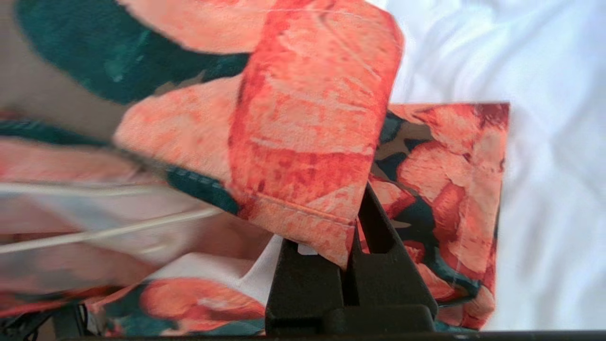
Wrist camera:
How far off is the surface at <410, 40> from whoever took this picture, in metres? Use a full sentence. In camera coordinates, the surface at <410, 40> has a depth of 0.245 m.
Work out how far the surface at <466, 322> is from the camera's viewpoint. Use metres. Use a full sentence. The surface at <466, 322> sits 0.189 m from the camera.
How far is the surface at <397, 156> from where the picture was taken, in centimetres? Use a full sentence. The distance between the lens and the surface at <397, 156> is 23.0 cm.
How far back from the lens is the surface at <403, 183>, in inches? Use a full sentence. Seen from the camera, the surface at <403, 183> lies at a depth of 8.9 in.
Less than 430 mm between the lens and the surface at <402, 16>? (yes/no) Yes.
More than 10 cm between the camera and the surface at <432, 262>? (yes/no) Yes.
